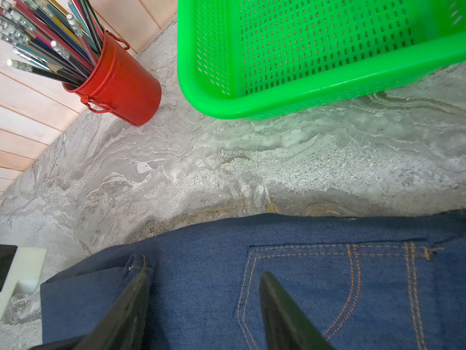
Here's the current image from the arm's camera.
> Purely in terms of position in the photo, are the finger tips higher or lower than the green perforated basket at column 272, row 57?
lower
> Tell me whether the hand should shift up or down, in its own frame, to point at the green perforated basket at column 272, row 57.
up
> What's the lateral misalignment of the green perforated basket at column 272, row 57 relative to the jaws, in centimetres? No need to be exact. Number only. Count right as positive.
9
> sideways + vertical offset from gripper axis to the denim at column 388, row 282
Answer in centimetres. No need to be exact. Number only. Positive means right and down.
[14, 5]
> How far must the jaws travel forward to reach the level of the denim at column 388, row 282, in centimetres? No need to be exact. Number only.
4
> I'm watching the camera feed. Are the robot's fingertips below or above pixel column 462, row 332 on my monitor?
above
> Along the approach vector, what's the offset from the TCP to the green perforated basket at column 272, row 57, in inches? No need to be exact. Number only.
9
